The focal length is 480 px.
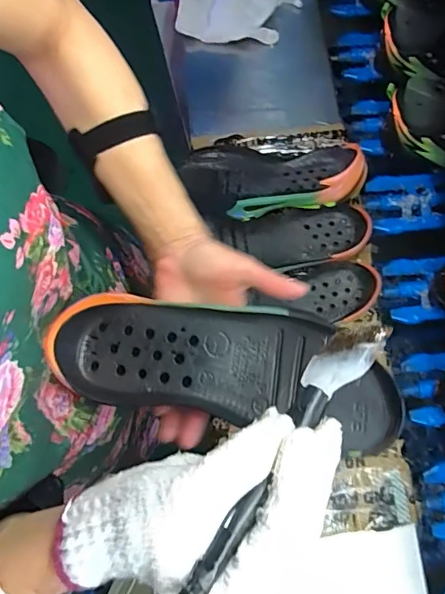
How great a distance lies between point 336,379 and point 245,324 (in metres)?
0.12

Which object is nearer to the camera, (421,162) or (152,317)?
(152,317)

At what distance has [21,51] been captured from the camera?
37.6 cm

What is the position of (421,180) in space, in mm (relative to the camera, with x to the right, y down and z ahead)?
(312, -182, 722)

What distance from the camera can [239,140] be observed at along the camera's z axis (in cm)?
72.4

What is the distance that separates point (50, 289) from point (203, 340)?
121 millimetres

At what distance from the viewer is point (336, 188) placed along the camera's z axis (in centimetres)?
61.0

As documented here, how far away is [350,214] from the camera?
0.65 meters

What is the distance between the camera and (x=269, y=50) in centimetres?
77.4

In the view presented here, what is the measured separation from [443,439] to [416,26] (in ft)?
2.19

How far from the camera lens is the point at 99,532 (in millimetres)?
265

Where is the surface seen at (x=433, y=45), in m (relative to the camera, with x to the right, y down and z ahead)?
(0.314, -0.374, 0.673)

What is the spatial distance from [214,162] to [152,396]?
409 millimetres

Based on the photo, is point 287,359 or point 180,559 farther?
point 287,359

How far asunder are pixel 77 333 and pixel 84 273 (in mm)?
60

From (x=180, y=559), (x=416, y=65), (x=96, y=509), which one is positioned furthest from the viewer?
(x=416, y=65)

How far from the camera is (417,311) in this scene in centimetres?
67.9

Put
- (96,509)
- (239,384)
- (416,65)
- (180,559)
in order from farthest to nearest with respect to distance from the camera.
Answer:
(416,65), (239,384), (96,509), (180,559)

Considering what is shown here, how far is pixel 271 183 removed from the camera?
658mm

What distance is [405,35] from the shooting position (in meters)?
0.69

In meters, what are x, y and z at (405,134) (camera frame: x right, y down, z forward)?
(0.272, -0.241, 0.682)

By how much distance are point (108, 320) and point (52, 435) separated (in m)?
0.09

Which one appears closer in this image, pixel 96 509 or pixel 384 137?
pixel 96 509
